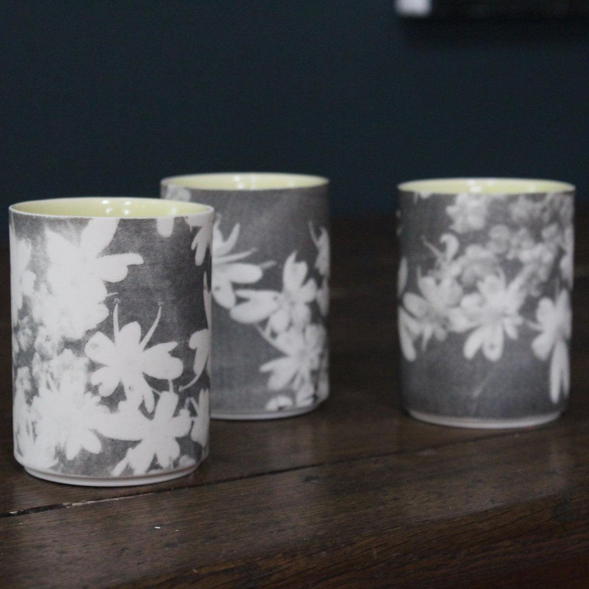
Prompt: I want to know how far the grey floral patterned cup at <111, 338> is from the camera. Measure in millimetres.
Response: Approximately 546 mm.

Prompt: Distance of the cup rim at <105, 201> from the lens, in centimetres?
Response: Approximately 59.7 cm.

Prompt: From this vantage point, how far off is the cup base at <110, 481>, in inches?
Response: Approximately 21.9 in.

